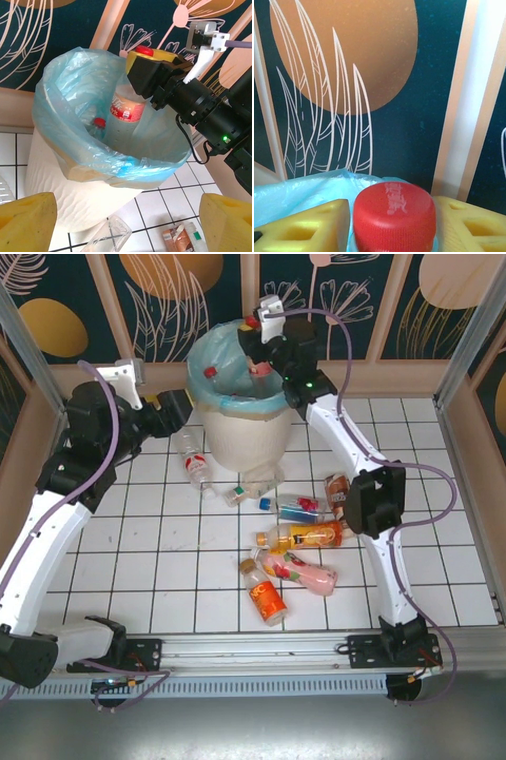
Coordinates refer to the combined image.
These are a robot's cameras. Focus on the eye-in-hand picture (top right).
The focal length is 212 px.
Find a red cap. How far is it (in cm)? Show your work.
Position in the image: (395, 214)
Edge pixels: (353, 218), (436, 218)
Apparent span = 436 − 353 = 83 px
True span ≈ 2.9 cm
Depth = focal length × true span / apparent span = 212 × 2.9 / 83 = 7.4 cm
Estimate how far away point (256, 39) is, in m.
0.34
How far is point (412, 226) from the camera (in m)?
0.07
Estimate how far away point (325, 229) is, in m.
0.07
